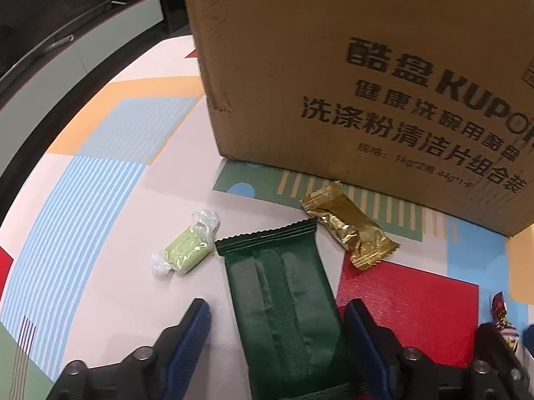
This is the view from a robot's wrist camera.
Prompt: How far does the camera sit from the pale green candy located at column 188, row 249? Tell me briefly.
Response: Close to 5.0 inches.

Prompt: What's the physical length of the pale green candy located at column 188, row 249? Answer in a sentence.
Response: It measures roughly 1.1 inches.

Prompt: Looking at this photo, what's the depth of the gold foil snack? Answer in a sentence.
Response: The gold foil snack sits about 5.1 inches away.

